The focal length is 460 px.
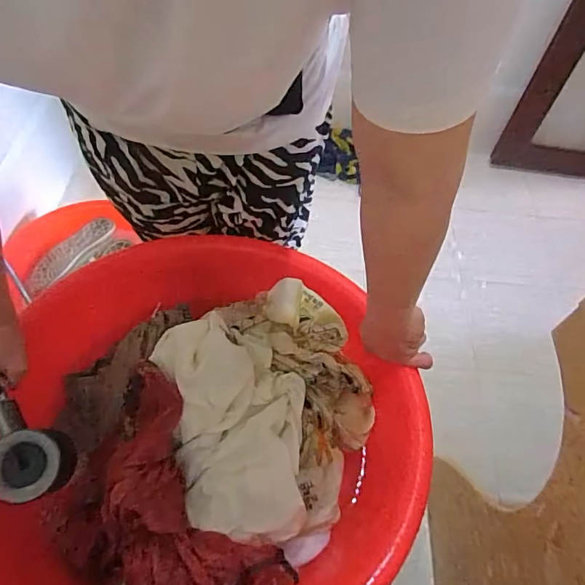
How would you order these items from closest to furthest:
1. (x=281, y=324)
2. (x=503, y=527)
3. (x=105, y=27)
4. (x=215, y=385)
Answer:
(x=105, y=27), (x=215, y=385), (x=281, y=324), (x=503, y=527)

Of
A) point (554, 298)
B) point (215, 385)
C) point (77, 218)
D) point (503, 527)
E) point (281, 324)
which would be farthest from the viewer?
point (554, 298)

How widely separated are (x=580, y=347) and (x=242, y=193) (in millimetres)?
474

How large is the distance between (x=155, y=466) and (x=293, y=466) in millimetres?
156

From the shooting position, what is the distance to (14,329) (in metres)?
0.530

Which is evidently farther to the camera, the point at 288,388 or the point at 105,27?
the point at 288,388

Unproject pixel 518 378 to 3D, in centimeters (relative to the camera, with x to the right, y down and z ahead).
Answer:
(70.3, 26.8, 141.6)

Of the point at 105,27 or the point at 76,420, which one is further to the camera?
the point at 76,420

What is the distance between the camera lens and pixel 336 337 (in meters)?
0.572

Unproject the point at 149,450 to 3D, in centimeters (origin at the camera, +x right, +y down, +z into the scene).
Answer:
(-16.5, 18.2, 52.5)

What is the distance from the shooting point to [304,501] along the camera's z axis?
0.528 m

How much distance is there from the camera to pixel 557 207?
61.18 inches

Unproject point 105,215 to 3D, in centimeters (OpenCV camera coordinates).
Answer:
(-53.7, -22.3, 130.9)

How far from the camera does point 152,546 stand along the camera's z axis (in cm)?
49.7

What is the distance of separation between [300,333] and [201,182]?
24.7 centimetres

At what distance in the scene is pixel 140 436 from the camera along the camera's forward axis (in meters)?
0.530

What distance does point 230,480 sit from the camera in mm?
534

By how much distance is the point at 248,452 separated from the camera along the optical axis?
0.541 metres

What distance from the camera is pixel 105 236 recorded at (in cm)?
128.7

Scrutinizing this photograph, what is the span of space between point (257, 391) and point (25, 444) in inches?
10.07

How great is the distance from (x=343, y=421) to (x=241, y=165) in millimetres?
366

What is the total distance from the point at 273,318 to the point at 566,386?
14.73 inches

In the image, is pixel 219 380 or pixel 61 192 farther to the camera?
pixel 61 192
